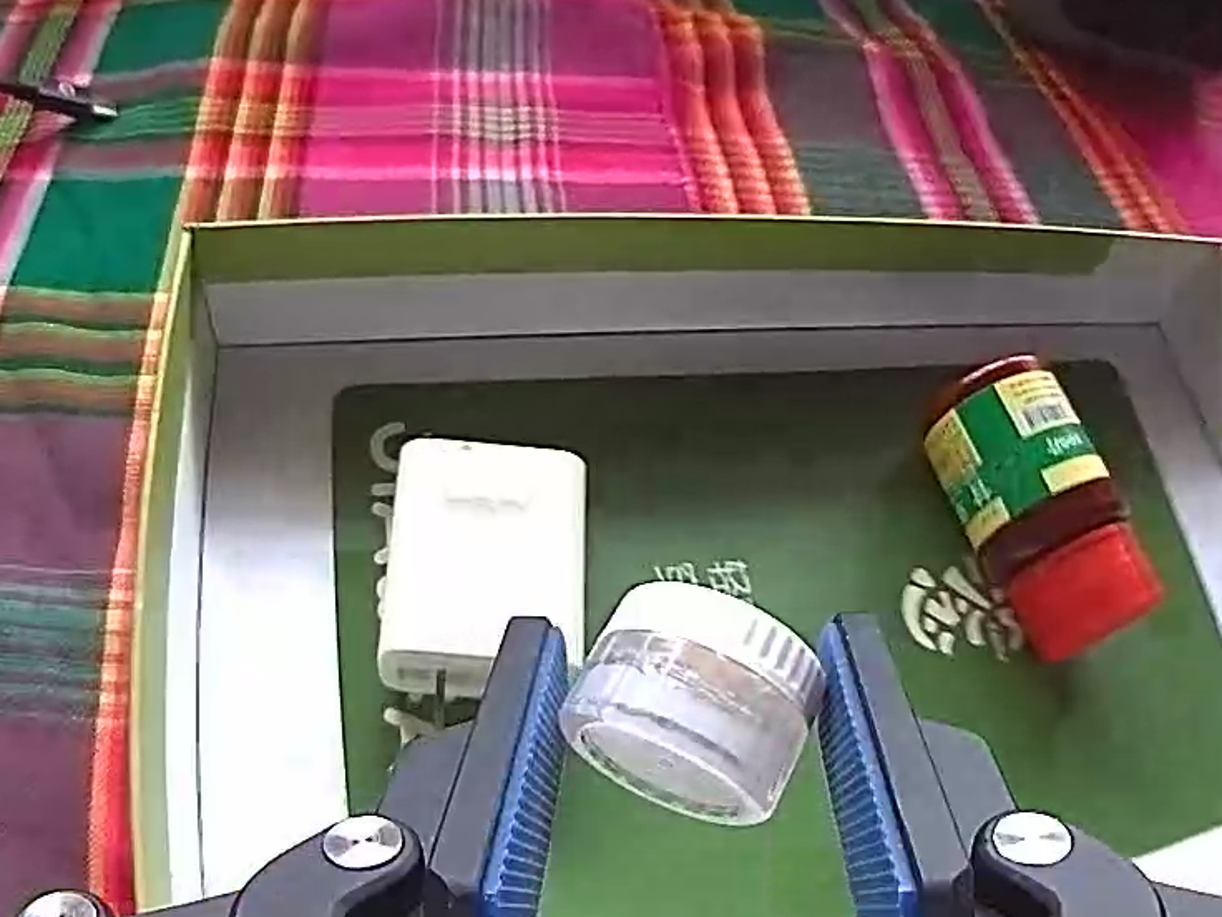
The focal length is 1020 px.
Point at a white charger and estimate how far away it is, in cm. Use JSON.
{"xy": [485, 525], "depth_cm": 16.4}
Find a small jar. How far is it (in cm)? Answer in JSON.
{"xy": [1020, 472], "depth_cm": 18.7}
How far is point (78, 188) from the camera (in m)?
0.21
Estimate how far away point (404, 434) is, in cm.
19.3
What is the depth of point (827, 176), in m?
0.28
